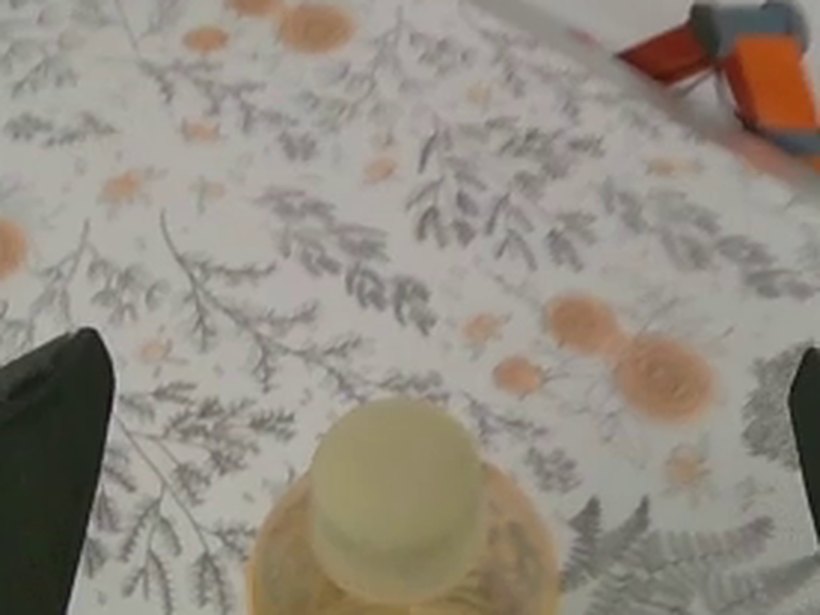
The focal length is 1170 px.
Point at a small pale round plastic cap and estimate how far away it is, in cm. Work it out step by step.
Pixel: (393, 467)
Edge pixels: (398, 399), (398, 601)
Size in pixels = 601 - 399 = 202 px
Physical size ≈ 3.4 cm
Distance from the camera = focal length · physical size / size in pixels = 1170 · 3.4 / 202 = 19.7 cm
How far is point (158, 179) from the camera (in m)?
0.533
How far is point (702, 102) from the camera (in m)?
0.600
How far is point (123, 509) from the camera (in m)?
0.423
